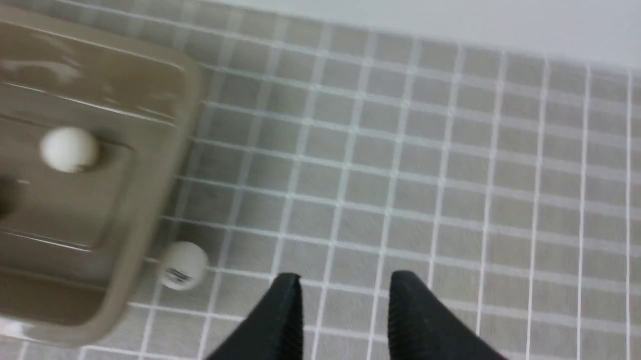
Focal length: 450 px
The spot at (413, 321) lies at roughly 9.0cm from the camera.
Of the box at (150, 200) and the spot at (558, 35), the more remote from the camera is the spot at (558, 35).
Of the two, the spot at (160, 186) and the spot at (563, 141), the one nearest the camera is the spot at (160, 186).
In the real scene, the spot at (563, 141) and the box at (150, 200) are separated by 39.9cm, point to point.
